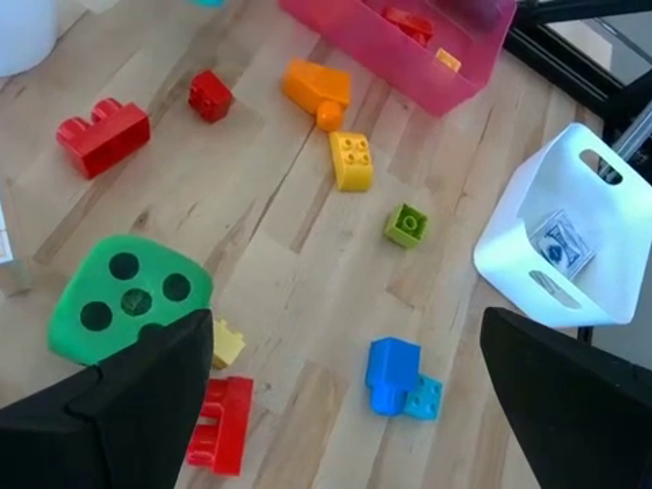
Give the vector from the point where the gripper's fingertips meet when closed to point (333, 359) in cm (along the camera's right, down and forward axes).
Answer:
(-0.1, 7.7, 26.3)

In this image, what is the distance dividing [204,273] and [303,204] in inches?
6.09

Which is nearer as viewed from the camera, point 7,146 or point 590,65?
point 7,146

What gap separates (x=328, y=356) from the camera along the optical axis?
371 millimetres

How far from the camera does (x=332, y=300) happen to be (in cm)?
39.0

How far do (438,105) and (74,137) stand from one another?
14.53 inches

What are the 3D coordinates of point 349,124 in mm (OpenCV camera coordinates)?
(24, -126, 465)

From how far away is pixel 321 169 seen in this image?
433 millimetres

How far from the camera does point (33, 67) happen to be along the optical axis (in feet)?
1.17

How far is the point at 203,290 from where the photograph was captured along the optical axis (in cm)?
27.1

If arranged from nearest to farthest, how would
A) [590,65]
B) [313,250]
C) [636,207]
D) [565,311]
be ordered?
[313,250]
[565,311]
[636,207]
[590,65]

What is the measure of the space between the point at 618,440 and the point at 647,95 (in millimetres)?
705

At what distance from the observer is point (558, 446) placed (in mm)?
81

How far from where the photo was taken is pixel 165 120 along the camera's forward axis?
15.20 inches

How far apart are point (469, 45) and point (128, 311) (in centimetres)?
54.0

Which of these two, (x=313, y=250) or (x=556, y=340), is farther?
(x=313, y=250)

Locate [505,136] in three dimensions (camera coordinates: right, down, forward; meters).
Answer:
(0.224, -0.135, 0.557)

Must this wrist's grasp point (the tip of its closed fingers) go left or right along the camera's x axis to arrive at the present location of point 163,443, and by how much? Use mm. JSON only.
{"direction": "left", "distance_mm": 36}

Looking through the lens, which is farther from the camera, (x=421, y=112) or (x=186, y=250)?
(x=421, y=112)

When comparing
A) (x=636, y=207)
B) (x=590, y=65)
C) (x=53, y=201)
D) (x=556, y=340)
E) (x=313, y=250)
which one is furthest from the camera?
(x=590, y=65)

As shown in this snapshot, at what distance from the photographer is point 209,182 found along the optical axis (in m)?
0.38

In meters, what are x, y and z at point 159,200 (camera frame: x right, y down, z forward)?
(-0.138, -0.037, 0.360)

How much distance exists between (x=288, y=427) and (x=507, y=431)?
214mm

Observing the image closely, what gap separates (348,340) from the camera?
38.3 centimetres

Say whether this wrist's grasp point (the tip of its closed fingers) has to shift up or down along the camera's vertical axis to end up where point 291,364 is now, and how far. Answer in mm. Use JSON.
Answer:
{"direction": "down", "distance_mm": 78}

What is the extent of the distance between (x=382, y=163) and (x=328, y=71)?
4.23 inches

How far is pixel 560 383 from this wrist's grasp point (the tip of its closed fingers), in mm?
47
